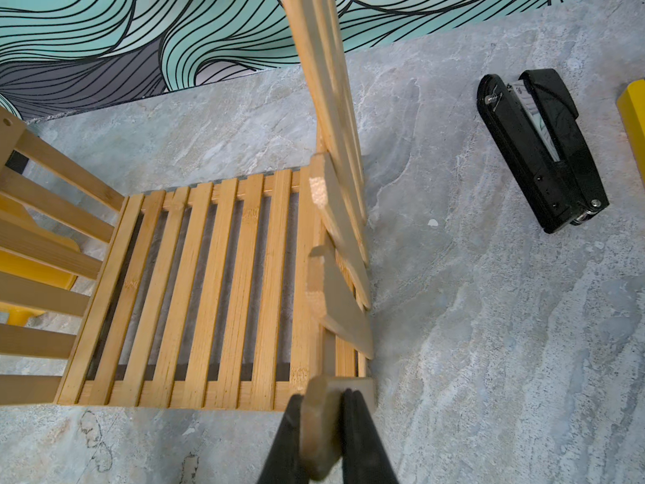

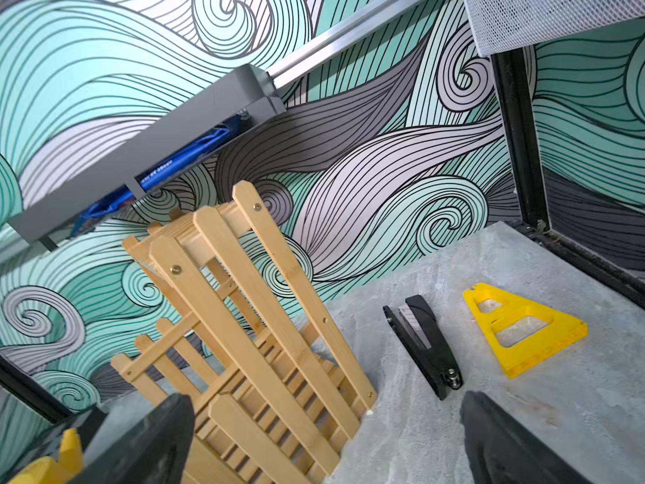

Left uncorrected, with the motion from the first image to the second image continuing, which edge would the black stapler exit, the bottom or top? Bottom
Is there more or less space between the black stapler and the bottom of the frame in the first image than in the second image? More
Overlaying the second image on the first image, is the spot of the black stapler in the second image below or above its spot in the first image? Below
